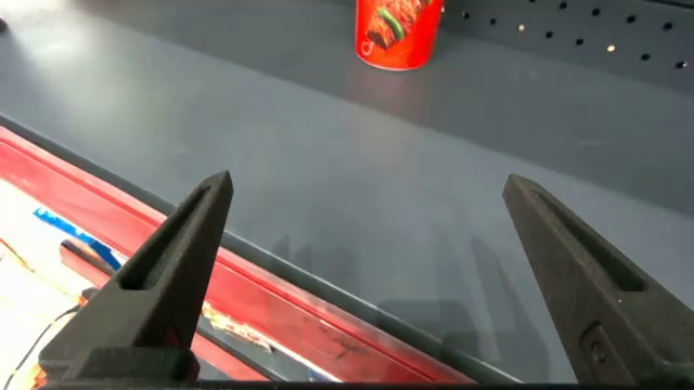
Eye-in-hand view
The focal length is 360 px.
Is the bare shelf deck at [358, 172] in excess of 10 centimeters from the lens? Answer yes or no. yes
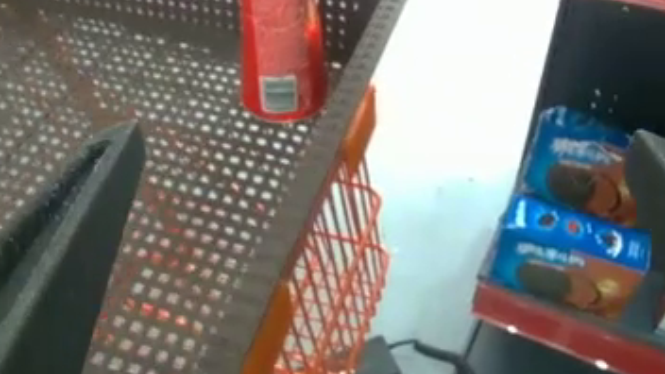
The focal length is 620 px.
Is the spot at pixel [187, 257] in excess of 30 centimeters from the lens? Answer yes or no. yes
